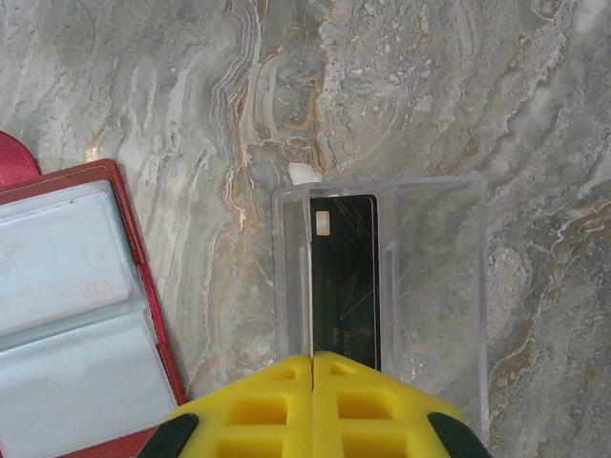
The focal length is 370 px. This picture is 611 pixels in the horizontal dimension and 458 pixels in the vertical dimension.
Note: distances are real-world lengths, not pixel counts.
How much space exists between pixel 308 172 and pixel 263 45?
0.230 feet

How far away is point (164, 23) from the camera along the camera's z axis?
0.630 feet

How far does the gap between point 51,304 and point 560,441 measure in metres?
0.284

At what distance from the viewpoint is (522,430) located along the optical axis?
20.5cm

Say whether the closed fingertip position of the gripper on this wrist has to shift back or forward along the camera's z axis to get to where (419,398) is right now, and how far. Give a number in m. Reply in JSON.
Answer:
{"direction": "back", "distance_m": 0.026}

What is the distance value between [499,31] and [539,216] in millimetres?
100

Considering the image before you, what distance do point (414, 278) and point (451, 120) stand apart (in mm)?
86

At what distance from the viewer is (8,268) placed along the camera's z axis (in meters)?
0.188

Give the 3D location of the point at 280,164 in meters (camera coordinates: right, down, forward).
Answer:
(-0.014, -0.034, 0.196)

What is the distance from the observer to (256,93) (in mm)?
194

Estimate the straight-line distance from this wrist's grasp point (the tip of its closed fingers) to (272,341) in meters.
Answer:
0.112

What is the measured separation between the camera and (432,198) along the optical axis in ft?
0.650

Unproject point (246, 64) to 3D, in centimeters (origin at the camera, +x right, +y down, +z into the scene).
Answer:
(-3.1, -8.6, 19.4)

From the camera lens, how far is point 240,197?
197 mm

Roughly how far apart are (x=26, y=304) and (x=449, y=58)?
0.832ft

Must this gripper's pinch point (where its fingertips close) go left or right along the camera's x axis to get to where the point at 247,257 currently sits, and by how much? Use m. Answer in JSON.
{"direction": "left", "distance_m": 0.032}

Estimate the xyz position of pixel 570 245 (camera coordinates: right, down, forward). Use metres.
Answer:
(0.143, 0.009, 0.200)

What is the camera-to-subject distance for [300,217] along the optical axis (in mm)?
197

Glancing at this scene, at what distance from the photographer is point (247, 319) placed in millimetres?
200

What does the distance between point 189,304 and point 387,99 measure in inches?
5.96

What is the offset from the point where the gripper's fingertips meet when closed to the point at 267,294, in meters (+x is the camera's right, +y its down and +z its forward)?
(-0.022, -0.001, 0.106)

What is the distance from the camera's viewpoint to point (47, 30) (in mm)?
192
